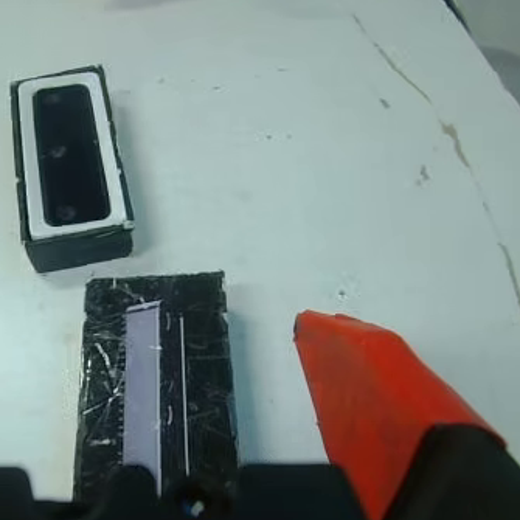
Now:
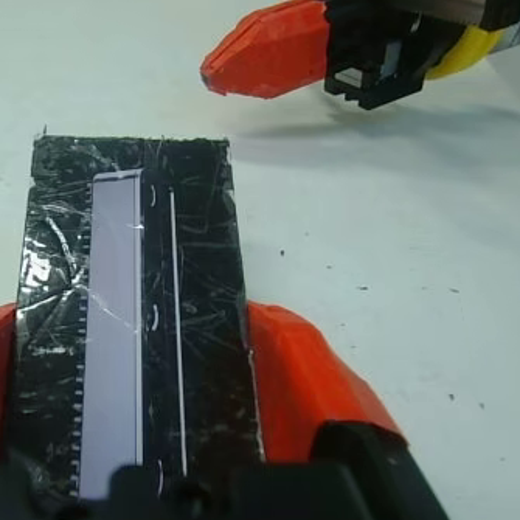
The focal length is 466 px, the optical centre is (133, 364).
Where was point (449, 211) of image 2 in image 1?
[282, 2]
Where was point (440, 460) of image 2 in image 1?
[251, 164]
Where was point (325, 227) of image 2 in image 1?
[186, 42]
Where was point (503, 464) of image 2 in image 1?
[292, 157]
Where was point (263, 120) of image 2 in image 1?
out of view
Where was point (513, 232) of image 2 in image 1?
[332, 3]
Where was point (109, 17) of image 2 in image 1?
out of view
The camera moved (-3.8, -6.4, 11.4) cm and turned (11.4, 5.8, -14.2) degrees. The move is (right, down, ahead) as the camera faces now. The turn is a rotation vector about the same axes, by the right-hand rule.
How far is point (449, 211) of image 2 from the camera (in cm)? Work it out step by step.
Same point in image 1: (282, 2)
Lens distortion: small
Corrected for the turn = (282, 2) rotated by (-11.4, -5.8, 14.2) degrees = (280, 174)
Disparity in x = 280 - 449 = -169 px
Pixels from centre = 280 - 133 = 147 px
Depth = (focal length * move right - pixels from centre * move ahead) / disparity = (466 * (-3.8) - 147 * 11.4) / (-169) = (-1770.8 - 1675.8) / (-169) = -3446.6 / (-169) = 20.4 cm
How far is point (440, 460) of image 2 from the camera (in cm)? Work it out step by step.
Same point in image 1: (251, 164)
Lens distortion: small
Corrected for the turn = (251, 164) rotated by (-11.4, -5.8, 14.2) degrees = (228, 295)
Disparity in x = 228 - 440 = -212 px
Pixels from centre = 228 - 133 = 95 px
Depth = (focal length * move right - pixels from centre * move ahead) / disparity = (466 * (-3.8) - 95 * 11.4) / (-212) = (-1770.8 - 1083) / (-212) = -2853.8 / (-212) = 13.5 cm
